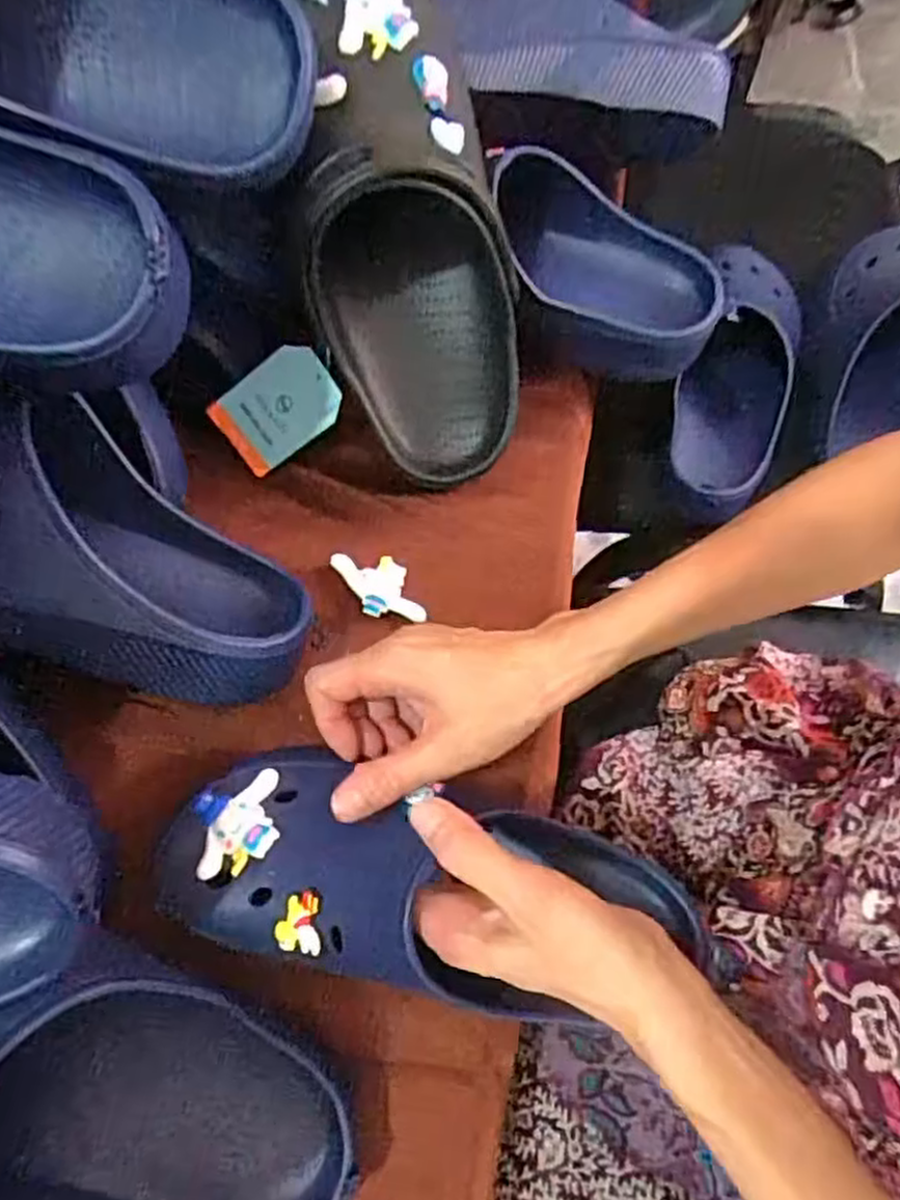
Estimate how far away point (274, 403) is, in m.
0.470
